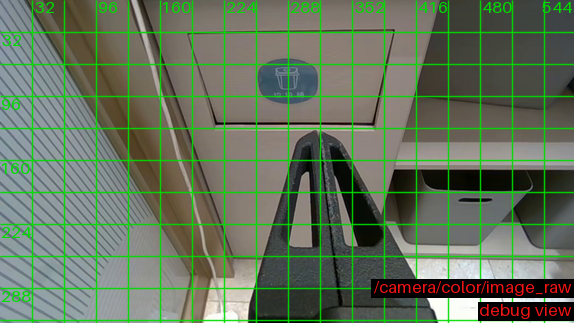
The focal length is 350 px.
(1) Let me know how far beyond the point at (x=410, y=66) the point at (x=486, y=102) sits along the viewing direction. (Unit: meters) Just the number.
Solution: 0.309
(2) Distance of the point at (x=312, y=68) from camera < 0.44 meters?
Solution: no
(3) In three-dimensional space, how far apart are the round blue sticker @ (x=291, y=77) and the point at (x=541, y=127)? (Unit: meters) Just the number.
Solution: 0.619
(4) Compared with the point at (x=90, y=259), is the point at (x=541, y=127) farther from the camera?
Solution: yes
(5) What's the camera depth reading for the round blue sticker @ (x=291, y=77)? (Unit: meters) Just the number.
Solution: 0.571
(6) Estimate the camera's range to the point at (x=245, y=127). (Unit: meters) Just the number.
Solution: 0.661
